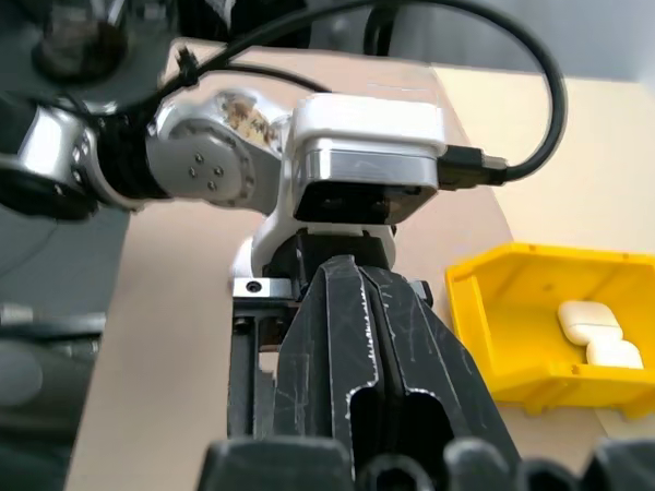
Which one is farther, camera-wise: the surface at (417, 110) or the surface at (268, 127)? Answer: The surface at (268, 127).
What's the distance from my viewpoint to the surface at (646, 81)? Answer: 72.4 centimetres.
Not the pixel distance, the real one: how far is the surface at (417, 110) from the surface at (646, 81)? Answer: 81.7 centimetres.
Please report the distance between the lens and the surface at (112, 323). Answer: 32.5 centimetres.
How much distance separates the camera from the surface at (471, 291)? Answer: 34.7 centimetres.
